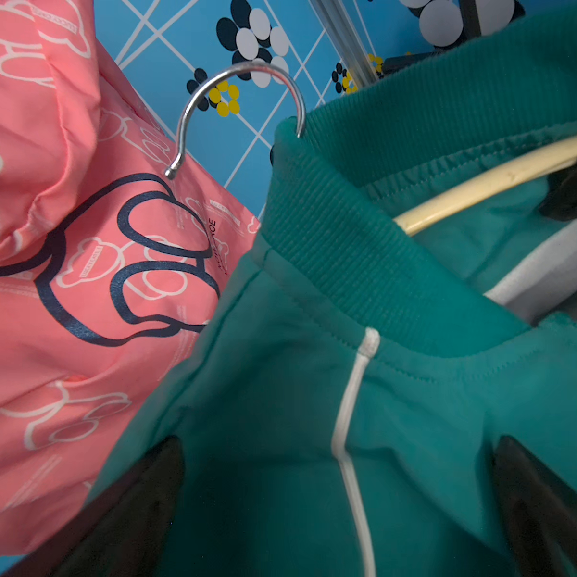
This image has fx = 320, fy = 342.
The gripper should point straight at the teal jacket @ (344,397). How far must it move in each in-plane direction in cm?
Answer: 0.4 centimetres to the right and 1.7 centimetres up
